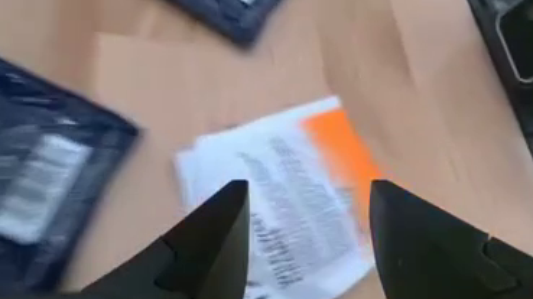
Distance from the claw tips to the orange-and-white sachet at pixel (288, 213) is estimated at 0.048 m.
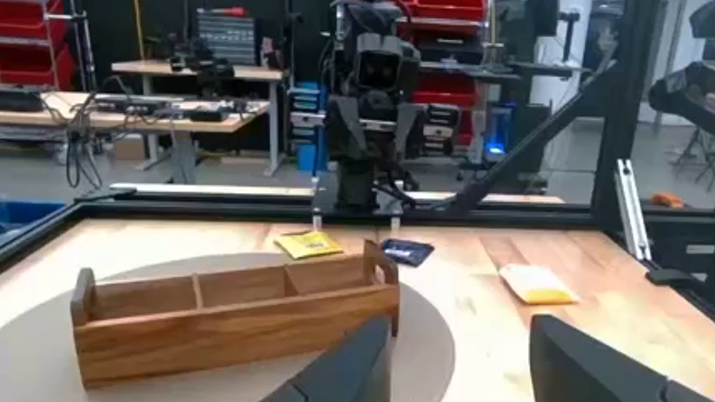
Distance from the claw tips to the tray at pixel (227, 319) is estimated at 0.332 m.
